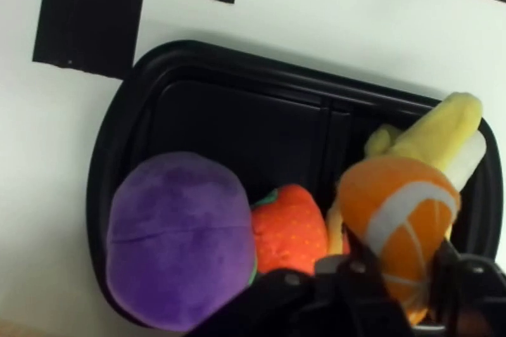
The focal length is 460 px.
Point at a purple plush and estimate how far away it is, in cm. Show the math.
Position in the image: (180, 227)
Edge pixels: (107, 239), (253, 243)
Apparent span = √((253 − 107)² + (243 − 239)²) = 146 px
Actual span ≈ 6.6 cm
Depth = focal length × actual span / apparent span = 460 × 6.6 / 146 = 20.8 cm
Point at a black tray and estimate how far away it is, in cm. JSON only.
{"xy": [275, 118], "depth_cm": 29.0}
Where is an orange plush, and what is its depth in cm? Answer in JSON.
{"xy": [399, 197], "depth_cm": 15.5}
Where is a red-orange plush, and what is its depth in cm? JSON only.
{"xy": [289, 230], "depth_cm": 24.5}
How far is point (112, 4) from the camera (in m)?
0.26
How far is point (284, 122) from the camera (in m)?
0.29
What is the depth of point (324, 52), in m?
0.30
